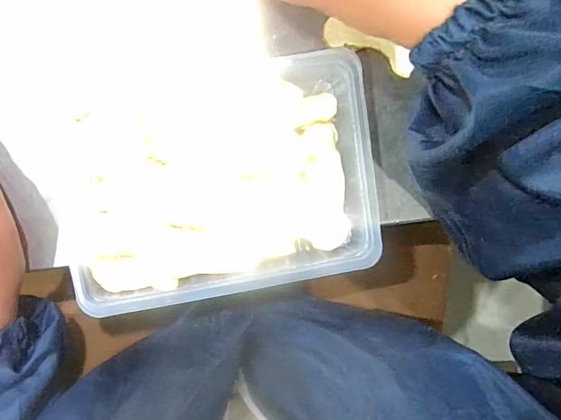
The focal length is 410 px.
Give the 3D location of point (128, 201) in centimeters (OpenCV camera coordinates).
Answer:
(-9.9, -0.5, 26.0)

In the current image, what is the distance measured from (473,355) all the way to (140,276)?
0.671 feet

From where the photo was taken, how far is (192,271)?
0.904 feet

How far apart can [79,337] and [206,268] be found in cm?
20.8

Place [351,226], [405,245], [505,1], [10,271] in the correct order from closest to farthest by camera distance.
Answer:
1. [505,1]
2. [10,271]
3. [351,226]
4. [405,245]

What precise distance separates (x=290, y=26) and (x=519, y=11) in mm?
151

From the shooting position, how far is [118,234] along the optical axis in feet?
0.85

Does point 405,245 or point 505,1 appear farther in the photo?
point 405,245

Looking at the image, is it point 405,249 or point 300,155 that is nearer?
point 300,155

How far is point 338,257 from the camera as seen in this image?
0.29 metres

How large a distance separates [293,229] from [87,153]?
0.15m

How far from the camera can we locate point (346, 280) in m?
0.42

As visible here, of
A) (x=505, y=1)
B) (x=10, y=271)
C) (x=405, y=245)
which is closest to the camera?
(x=505, y=1)

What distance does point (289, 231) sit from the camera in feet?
0.98

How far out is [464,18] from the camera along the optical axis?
18.8cm

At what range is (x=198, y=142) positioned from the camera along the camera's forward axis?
0.897 ft

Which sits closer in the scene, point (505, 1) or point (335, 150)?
point (505, 1)

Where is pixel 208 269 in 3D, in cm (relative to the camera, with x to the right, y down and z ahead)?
(-5.0, 4.1, 28.1)

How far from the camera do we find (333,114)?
0.29 metres

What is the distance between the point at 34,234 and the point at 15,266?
0.03 m

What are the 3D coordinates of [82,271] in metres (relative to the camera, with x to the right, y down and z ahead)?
(-0.130, 0.040, 0.257)

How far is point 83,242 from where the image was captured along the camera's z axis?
0.26m

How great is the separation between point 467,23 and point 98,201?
0.22m
